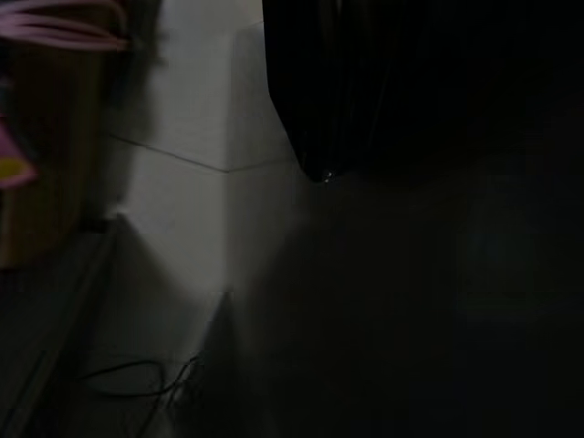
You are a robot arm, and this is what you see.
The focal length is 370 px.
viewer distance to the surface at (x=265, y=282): 3.4 in
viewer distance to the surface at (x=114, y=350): 3.0 in
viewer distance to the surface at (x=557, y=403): 2.0 in
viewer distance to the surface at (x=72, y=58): 3.5 in
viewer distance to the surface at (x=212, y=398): 3.3 in
